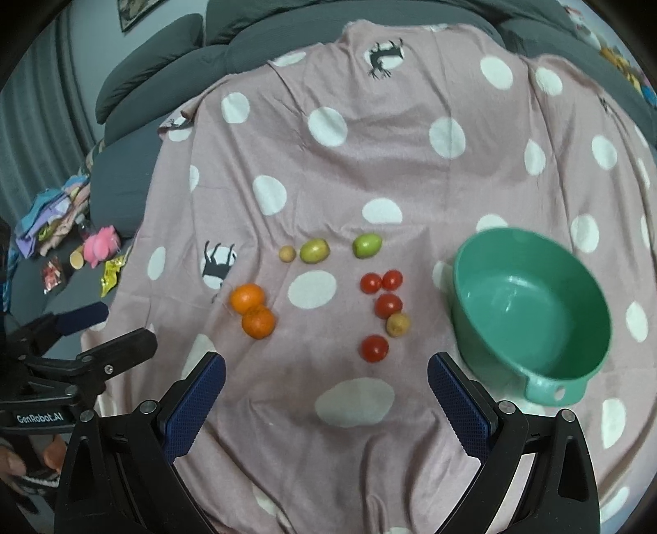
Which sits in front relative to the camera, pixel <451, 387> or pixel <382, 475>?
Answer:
pixel <451, 387>
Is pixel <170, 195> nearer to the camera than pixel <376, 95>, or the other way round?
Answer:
pixel <376, 95>
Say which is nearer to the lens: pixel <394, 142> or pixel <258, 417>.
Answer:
pixel <258, 417>
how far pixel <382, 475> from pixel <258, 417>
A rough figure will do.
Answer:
about 12cm
